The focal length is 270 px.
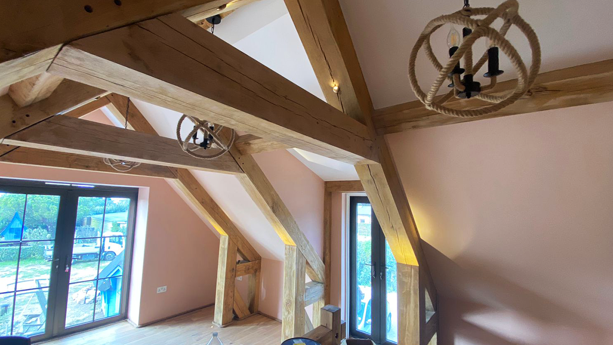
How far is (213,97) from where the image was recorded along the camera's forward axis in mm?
905

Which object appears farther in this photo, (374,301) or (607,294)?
(374,301)

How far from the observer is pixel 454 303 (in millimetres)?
3010

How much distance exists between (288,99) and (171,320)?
4747 mm

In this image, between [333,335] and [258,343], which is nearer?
[333,335]

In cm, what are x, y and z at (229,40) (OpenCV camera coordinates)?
(-57, -98, 204)

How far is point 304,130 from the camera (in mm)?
1313

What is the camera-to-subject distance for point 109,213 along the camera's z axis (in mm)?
4273

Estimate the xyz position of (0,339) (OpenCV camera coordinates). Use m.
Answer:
(-2.33, 1.28, 2.08)

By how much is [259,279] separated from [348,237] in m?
2.06

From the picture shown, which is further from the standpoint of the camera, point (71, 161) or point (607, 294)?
point (71, 161)

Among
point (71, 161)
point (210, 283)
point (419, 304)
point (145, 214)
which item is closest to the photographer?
point (419, 304)

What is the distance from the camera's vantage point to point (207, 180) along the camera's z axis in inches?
151

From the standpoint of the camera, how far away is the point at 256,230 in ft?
13.8

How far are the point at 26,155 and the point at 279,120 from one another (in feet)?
9.55

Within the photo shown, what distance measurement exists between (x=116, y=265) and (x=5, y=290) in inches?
47.0

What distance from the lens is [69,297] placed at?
390 centimetres

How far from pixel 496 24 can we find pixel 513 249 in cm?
168

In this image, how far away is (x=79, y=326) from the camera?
392 cm

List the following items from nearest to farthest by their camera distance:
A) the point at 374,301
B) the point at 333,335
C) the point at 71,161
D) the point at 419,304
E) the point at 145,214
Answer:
1. the point at 333,335
2. the point at 419,304
3. the point at 71,161
4. the point at 374,301
5. the point at 145,214

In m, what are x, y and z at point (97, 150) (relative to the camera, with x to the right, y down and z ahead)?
(-1.59, -0.17, 2.08)

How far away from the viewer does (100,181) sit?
399 cm

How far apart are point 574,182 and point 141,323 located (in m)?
5.36
